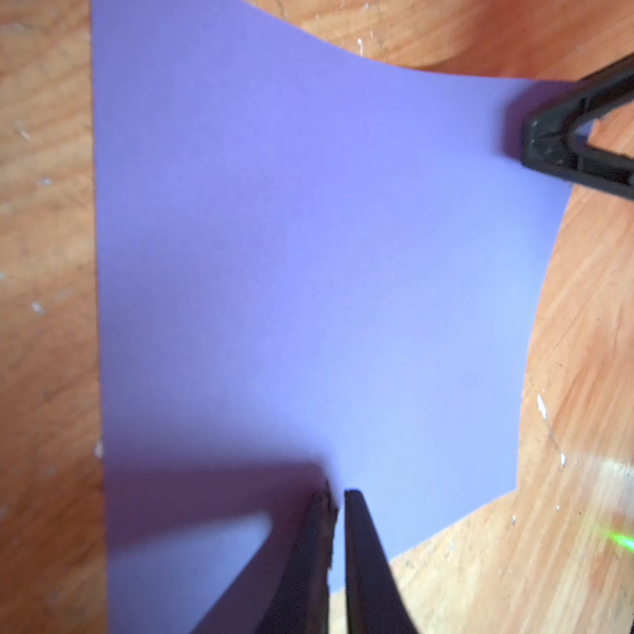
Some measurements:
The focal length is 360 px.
How should the jaws travel relative to themselves to get to the sheet at (313, 248)?
(a) left by 4 millimeters, then up by 59 millimeters, then forward by 29 millimeters (b) left by 4 millimeters, then down by 59 millimeters, then forward by 29 millimeters
=> a
